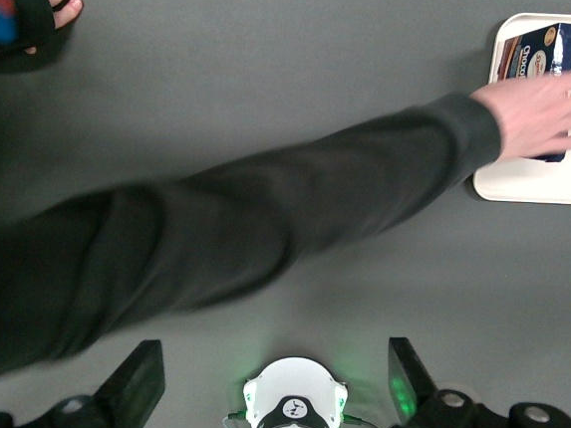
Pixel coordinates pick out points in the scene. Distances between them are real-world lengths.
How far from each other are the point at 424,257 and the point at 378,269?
0.07 m

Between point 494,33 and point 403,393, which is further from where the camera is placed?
point 494,33

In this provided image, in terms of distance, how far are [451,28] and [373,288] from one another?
0.35m

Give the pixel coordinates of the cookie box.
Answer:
(547,53)

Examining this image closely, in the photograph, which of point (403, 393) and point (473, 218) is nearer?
point (403, 393)

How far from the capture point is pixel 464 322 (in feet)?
1.89

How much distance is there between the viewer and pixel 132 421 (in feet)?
0.40

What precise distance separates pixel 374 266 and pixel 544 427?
0.47 meters

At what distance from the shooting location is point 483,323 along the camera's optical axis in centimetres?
57.8

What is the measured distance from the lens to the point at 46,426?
0.329 ft

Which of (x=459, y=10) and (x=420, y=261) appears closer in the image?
(x=459, y=10)

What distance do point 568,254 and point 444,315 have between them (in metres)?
0.20

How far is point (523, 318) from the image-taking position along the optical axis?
57.9 centimetres

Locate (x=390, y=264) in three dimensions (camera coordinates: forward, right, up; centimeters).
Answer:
(54.9, 15.0, -7.2)

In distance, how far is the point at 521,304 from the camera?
57.0 cm

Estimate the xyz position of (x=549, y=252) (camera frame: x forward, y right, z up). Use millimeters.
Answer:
(544, 385, -56)

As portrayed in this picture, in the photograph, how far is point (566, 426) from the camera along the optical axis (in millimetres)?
87

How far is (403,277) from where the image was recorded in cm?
55.4

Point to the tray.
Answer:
(537, 180)
